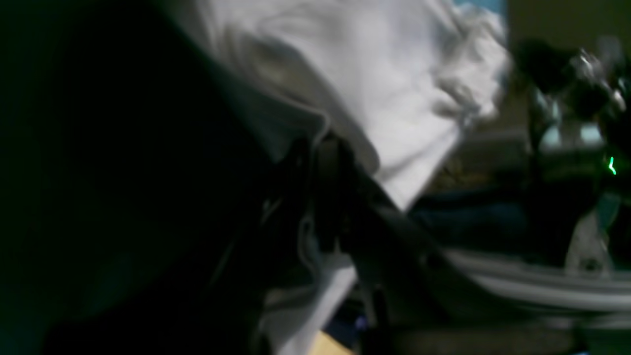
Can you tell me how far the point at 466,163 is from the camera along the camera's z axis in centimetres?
93.7

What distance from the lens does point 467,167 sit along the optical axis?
93.7 cm

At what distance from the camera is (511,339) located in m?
0.042

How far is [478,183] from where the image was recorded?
3.029ft

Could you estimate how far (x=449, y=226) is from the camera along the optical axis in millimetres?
886

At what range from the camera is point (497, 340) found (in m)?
0.042

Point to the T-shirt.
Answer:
(374, 74)

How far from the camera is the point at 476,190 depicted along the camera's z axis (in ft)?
2.982

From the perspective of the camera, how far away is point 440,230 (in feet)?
2.937
